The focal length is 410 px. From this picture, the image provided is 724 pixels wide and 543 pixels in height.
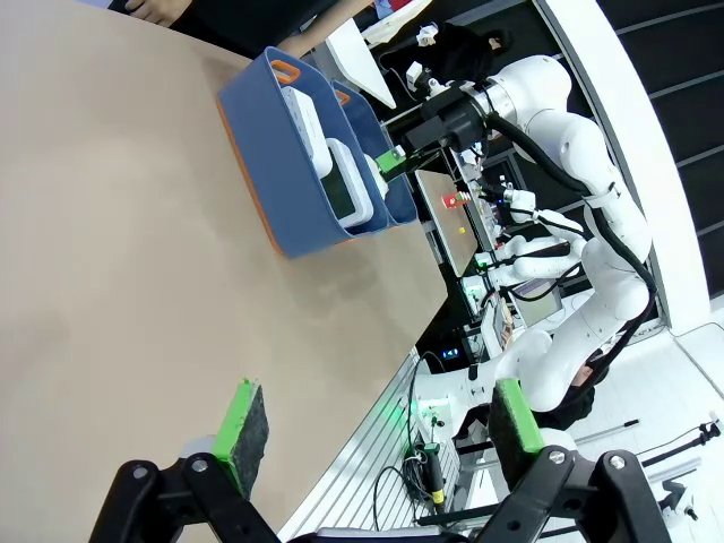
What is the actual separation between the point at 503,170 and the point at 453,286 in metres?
2.304

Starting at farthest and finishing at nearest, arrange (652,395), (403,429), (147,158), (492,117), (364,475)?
(652,395), (403,429), (364,475), (492,117), (147,158)

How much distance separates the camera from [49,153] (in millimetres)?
254

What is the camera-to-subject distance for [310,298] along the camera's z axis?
54.2 cm

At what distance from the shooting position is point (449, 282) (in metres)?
2.007

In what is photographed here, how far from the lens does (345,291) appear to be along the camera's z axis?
25.05 inches

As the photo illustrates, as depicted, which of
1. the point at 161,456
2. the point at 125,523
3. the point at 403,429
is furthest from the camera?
the point at 403,429

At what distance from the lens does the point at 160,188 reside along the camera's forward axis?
14.32 inches

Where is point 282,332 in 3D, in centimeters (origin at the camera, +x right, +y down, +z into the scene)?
(-9.1, 6.3, 46.4)

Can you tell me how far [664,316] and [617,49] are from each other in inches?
103.05

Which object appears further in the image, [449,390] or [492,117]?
[449,390]

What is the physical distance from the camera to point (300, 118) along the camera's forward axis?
514 mm

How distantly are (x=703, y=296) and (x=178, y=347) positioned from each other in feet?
14.222

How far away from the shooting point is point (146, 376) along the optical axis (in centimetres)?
28.8

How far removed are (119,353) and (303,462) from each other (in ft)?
0.767

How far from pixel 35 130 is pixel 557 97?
66.3cm

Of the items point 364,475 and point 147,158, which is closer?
point 147,158

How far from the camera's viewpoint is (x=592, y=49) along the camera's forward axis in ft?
9.970

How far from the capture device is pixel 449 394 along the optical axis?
3.376ft

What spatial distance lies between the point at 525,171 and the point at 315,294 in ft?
12.253

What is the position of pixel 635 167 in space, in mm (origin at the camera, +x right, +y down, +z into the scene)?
(2531, -1015, 3116)

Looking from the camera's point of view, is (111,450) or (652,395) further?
(652,395)

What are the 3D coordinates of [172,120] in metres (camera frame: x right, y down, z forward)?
(-0.213, -0.177, 0.405)
